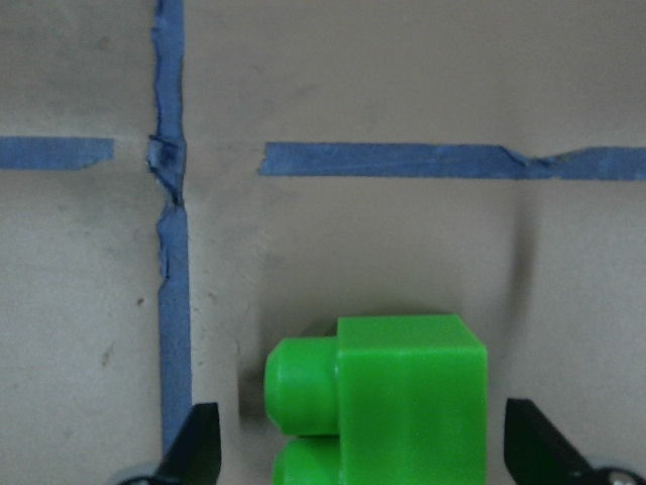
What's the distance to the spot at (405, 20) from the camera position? 13.9cm
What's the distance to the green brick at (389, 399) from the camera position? 11.9cm
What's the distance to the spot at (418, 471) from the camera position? 12.1cm
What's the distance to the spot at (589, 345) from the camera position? 14.9cm
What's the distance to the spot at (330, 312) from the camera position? 15.0cm
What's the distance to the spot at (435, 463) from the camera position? 12.1cm
